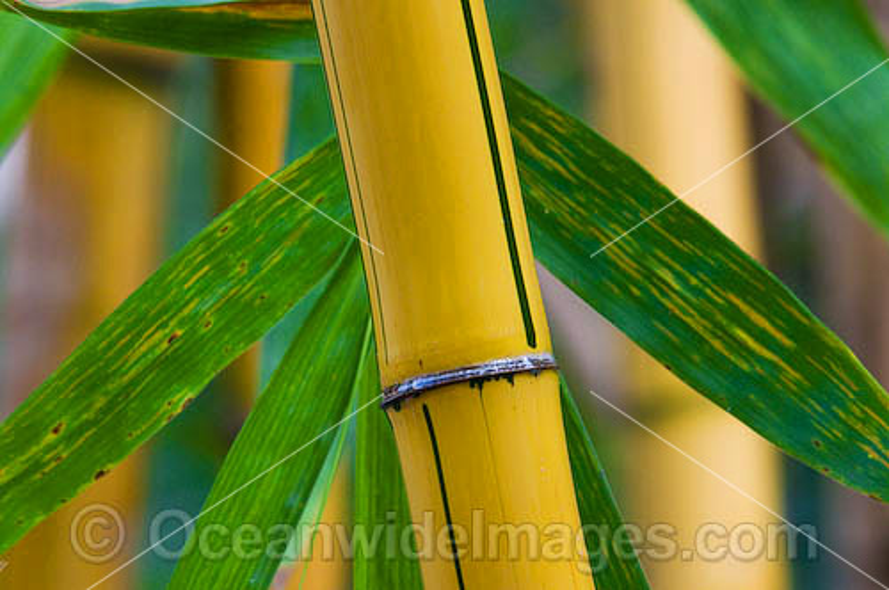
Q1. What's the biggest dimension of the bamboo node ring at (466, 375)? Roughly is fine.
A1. 7 cm

